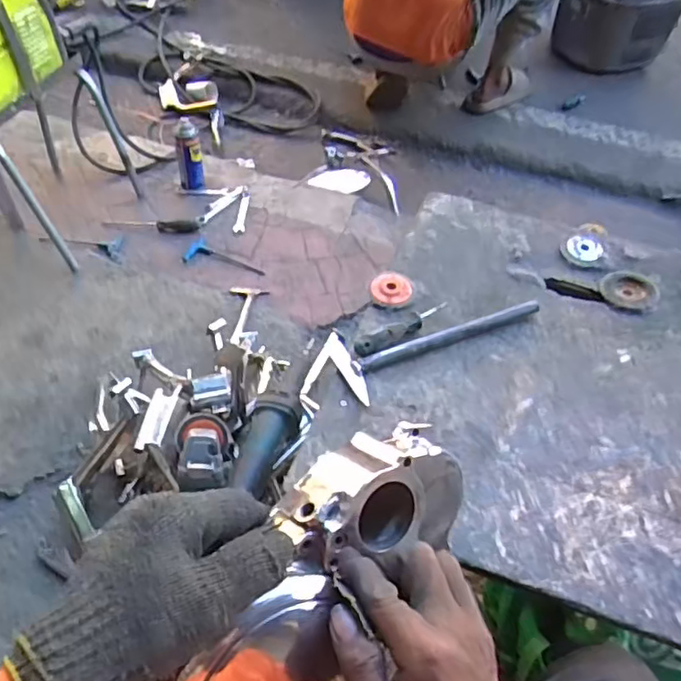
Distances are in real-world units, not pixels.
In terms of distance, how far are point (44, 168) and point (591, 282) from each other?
1.68m

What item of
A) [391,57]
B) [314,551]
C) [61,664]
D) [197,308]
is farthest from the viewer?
[391,57]

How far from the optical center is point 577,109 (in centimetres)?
255.8

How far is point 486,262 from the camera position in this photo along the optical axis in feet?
3.50

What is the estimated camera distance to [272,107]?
2479 millimetres

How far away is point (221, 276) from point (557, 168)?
1.40 m

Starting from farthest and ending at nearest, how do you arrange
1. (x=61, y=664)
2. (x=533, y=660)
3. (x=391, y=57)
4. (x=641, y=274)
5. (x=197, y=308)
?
(x=391, y=57) > (x=197, y=308) > (x=641, y=274) > (x=533, y=660) > (x=61, y=664)

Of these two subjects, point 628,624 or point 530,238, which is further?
point 530,238

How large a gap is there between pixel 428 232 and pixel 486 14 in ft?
4.75

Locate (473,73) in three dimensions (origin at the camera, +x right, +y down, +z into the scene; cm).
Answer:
(52.0, -105.3, 253.9)

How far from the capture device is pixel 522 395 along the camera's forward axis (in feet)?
2.81

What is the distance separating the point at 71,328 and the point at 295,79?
1662mm

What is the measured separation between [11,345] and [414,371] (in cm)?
97.1

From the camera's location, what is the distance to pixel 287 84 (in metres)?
2.58

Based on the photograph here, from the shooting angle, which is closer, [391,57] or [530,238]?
[530,238]

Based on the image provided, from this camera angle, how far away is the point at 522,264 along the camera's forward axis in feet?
3.50

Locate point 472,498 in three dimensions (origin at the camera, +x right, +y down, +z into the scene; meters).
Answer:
(0.160, 0.193, 0.743)

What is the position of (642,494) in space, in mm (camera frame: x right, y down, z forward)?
(373, 191, 768)

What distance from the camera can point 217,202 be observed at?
175.9 cm

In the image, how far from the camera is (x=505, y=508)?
0.74m

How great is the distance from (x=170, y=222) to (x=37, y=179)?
1.849 ft

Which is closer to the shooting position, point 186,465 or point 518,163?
point 186,465

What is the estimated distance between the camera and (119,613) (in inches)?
11.35
